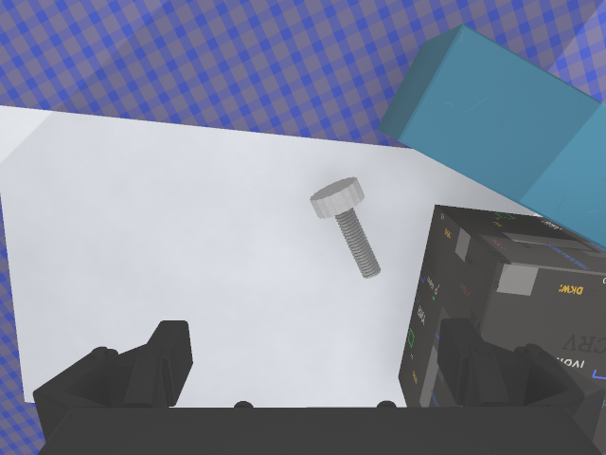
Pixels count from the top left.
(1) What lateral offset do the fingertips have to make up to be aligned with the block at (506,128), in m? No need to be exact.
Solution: right 0.08 metres
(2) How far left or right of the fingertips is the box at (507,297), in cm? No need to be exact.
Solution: right 8 centimetres
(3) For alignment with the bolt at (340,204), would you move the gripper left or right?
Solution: right
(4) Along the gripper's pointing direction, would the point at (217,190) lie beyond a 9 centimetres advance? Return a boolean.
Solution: true
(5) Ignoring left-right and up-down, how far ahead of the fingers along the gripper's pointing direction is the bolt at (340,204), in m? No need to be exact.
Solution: 0.09 metres
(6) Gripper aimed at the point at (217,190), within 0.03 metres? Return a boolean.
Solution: false
